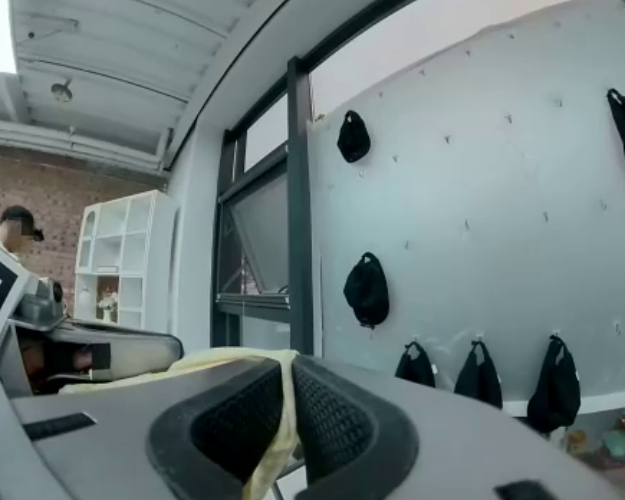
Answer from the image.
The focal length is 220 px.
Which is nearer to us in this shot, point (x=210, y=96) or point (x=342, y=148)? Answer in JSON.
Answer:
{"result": "point (x=342, y=148)"}
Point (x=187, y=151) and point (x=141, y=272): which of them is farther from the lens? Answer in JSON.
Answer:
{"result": "point (x=187, y=151)"}
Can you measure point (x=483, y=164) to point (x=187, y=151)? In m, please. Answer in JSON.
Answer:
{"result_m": 2.11}
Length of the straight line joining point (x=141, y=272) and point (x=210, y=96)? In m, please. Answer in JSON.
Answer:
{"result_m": 1.46}
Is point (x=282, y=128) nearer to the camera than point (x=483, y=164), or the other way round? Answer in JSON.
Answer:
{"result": "point (x=483, y=164)"}
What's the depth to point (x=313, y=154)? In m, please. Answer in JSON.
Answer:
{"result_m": 1.03}
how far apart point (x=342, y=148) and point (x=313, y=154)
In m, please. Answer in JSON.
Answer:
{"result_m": 0.19}
